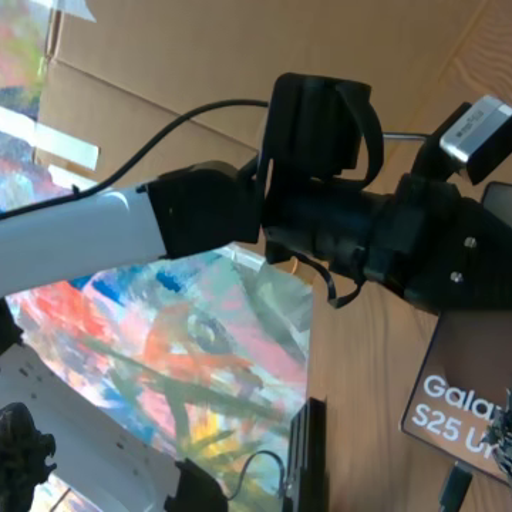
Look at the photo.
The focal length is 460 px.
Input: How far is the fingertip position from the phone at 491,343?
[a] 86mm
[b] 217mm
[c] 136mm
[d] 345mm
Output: [b]
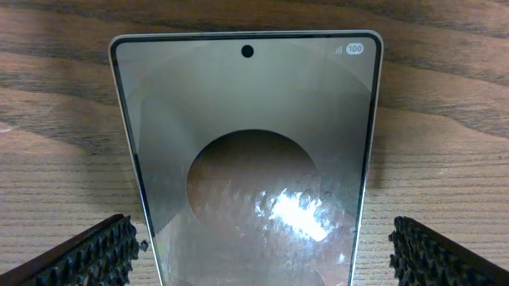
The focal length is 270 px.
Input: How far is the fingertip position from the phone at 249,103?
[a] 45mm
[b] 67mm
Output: [a]
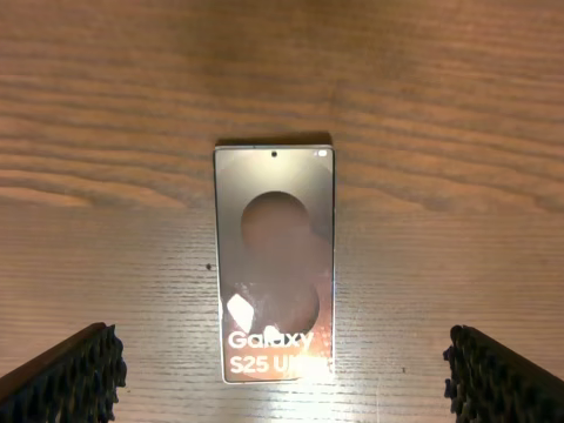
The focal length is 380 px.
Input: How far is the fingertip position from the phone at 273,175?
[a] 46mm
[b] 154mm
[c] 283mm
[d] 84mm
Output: [b]
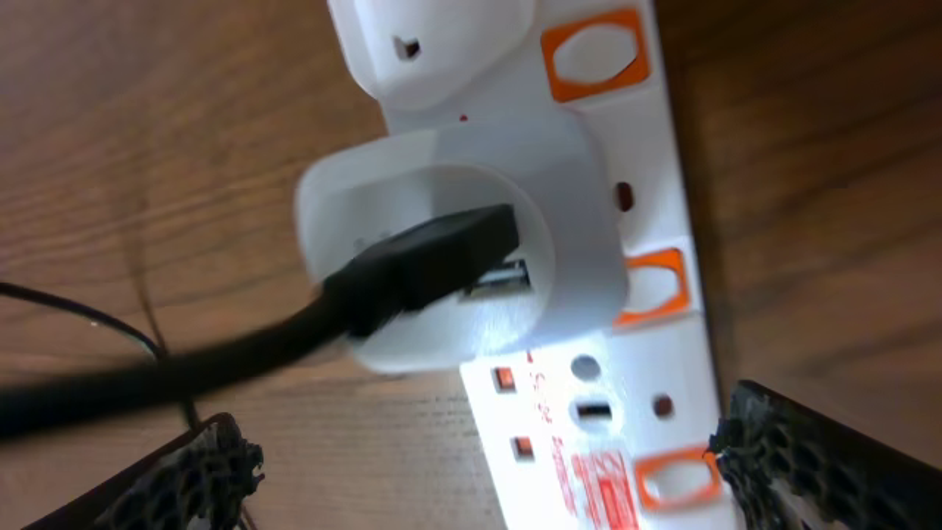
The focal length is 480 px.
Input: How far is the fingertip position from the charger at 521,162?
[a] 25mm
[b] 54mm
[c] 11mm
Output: [b]
